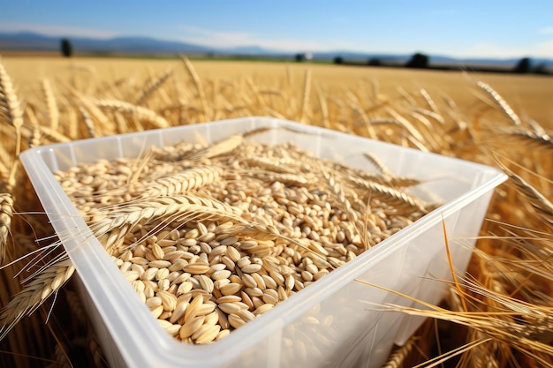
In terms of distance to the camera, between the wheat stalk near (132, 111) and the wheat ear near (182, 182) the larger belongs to the wheat stalk.
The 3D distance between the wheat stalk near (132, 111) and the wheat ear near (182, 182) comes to 22 cm.
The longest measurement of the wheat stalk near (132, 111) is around 10 cm.
